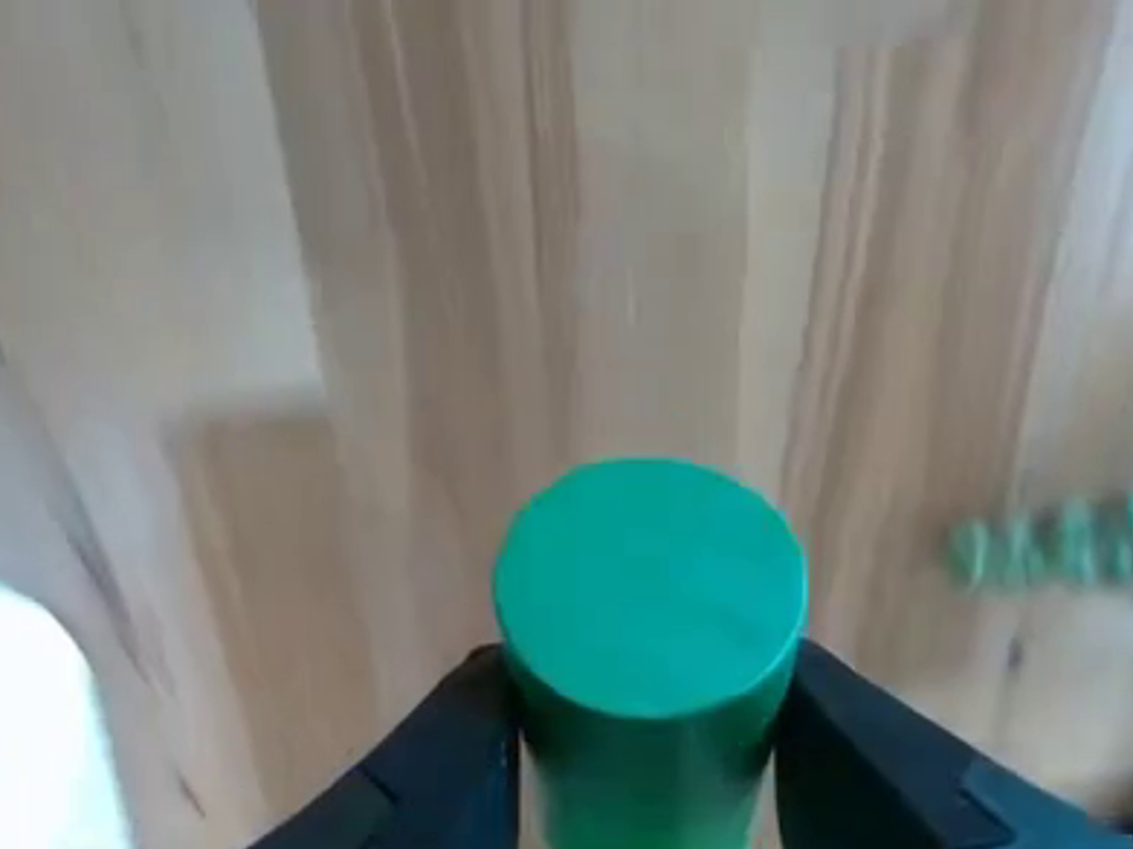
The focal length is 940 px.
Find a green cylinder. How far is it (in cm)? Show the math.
Location: (650, 578)
Endpoints: (507, 651), (773, 720)
Span in pixels = sqrt((773 - 507)**2 + (720 - 651)**2) = 275 px
True span ~ 2.5 cm
Depth = focal length * true span / span in pixels = 940 * 2.5 / 275 = 8.5 cm
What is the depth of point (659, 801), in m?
0.091
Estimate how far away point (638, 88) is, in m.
0.175
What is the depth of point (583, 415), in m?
0.205
